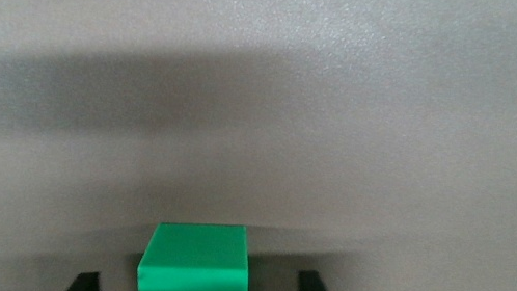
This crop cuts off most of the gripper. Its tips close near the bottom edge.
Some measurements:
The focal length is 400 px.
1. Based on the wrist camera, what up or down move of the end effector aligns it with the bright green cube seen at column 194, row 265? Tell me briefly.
Jog 0.023 meters up.
